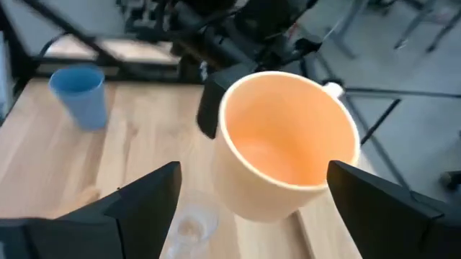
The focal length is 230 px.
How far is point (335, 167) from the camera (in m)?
0.100
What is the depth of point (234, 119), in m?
0.166
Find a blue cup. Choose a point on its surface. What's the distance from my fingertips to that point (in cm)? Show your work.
Where the fingertips would meet: pixel (254, 170), depth ≈ 10.9 cm
Blue cup: pixel (77, 80), depth ≈ 42.1 cm
Forward = object depth − fingertip depth = 42.1 − 10.9 = 31.2 cm
Right of the fingertips ≈ -29.2 cm
Down from the fingertips ≈ -11.0 cm
Straight-line distance = √(forward² + right² + down²) = √(31.2² + (-29.2)² + (-11.0)²) = 44.1 cm
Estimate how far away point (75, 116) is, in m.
0.423
